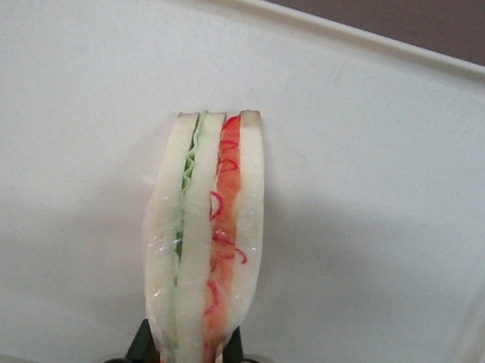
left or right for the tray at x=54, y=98 left
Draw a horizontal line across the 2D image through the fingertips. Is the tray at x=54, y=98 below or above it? Above.
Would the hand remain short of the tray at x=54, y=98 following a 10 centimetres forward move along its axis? No.
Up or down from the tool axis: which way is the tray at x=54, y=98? Up.
